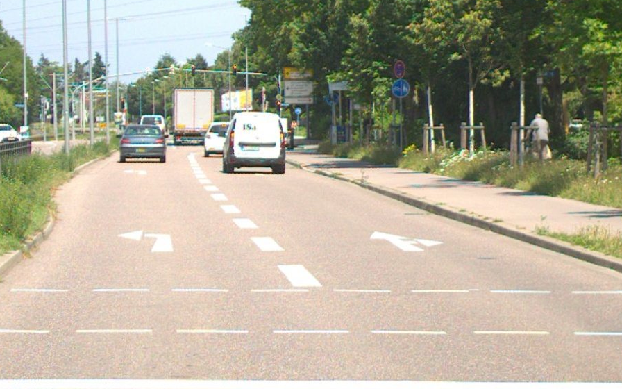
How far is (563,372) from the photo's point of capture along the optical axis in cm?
1460

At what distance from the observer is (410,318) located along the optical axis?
60.0ft

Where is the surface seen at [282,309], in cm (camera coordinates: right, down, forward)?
(-22, 90, 1882)

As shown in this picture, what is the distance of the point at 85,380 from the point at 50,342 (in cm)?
244

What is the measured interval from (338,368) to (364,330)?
2607 millimetres

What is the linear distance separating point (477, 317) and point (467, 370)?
3755 mm

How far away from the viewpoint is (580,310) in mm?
19091

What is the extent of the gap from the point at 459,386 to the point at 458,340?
290 centimetres

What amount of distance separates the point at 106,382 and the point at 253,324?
12.6ft

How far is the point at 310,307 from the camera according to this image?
63.4 ft

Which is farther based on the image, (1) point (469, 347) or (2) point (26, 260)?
(2) point (26, 260)

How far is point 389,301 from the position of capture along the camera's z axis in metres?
19.8

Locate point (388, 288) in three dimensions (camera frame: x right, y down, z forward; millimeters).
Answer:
(691, 833, 21294)

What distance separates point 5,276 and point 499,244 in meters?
9.16

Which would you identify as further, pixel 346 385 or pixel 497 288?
pixel 497 288

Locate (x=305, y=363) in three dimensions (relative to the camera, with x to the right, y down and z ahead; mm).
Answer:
(-31, 1054, 14957)

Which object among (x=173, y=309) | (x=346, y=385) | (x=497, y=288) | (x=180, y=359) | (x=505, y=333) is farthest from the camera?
(x=497, y=288)

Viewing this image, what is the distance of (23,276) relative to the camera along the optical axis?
883 inches

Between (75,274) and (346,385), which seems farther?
(75,274)

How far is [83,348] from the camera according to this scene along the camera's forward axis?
15641 millimetres

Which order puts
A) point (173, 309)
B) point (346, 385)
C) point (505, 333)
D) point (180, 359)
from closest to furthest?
point (346, 385), point (180, 359), point (505, 333), point (173, 309)

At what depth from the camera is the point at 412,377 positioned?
14.1 meters

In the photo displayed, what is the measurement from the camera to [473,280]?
2239 cm
